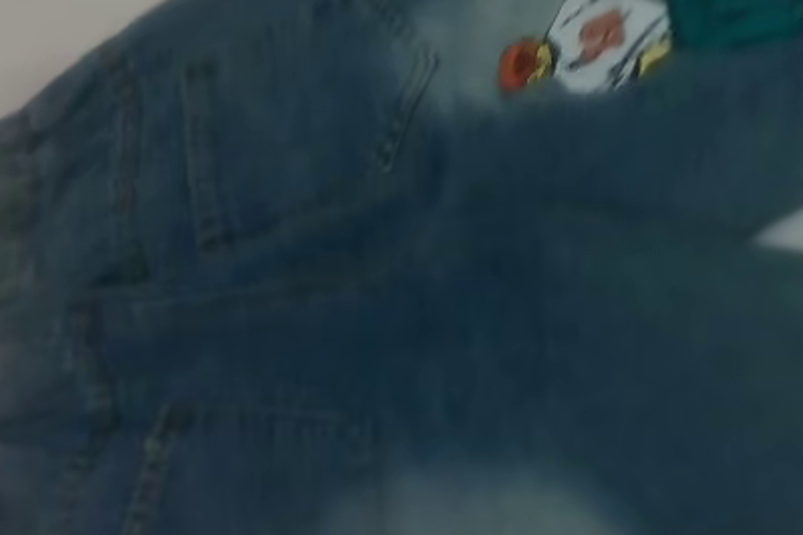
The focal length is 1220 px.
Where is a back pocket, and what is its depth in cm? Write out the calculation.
Location: (300, 107)
Endpoints: (188, 171), (433, 57)
Span in pixels = √((433 - 188)² + (171 - 57)²) = 270 px
Physical span ≈ 13.6 cm
Depth = focal length × physical span / span in pixels = 1220 × 13.6 / 270 = 61.5 cm
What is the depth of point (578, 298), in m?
0.49
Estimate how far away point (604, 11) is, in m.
0.54
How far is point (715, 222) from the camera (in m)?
0.49
